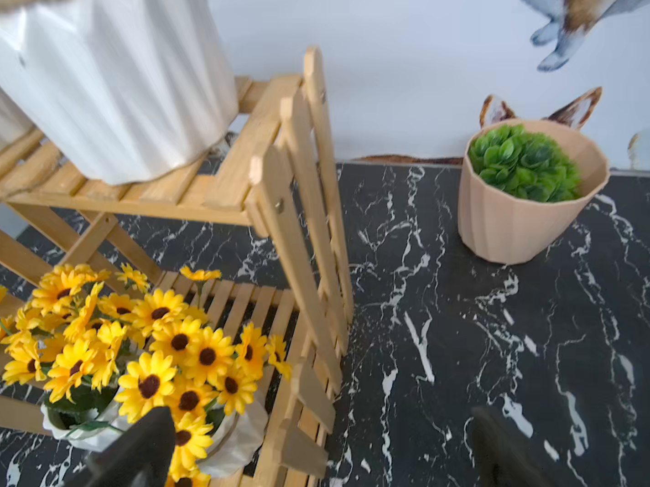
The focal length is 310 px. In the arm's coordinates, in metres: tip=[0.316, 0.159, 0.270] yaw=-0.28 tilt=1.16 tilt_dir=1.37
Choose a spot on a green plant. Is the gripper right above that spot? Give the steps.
Green plant: pixel (516, 160)
Where the gripper would land: (368, 486)
Offset right in the picture: about 0.189 m
Offset up in the picture: about 0.261 m
Picture right, in the arm's axes = (cos(yaw), sin(yaw)) = (cos(-0.28), sin(-0.28)) = (0.961, -0.276)
Picture up, in the arm's axes = (-sin(yaw), cos(yaw)) = (0.276, 0.961)
Move = offset right * picture right + offset up * picture up = 0.189 * (0.961, -0.276) + 0.261 * (0.276, 0.961) = (0.254, 0.199) m
Target = tip + move = (0.316, 0.159) + (0.254, 0.199) = (0.570, 0.358) m
Distance to move = sqrt(0.254^2 + 0.199^2) = 0.323 m
Lined up (within 0.02 m)? 0.323 >= 0.02, so no
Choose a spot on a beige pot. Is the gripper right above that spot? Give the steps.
Beige pot: pixel (507, 228)
Where the gripper would land: (368, 486)
Offset right in the picture: about 0.175 m
Offset up in the picture: about 0.212 m
Picture right, in the arm's axes = (cos(yaw), sin(yaw)) = (cos(-0.28), sin(-0.28)) = (0.961, -0.276)
Picture up, in the arm's axes = (-sin(yaw), cos(yaw)) = (0.276, 0.961)
Move = offset right * picture right + offset up * picture up = 0.175 * (0.961, -0.276) + 0.212 * (0.276, 0.961) = (0.227, 0.155) m
Target = tip + move = (0.316, 0.159) + (0.227, 0.155) = (0.543, 0.314) m
Distance to move = sqrt(0.227^2 + 0.155^2) = 0.275 m
Lined up (within 0.02 m)? 0.275 >= 0.02, so no
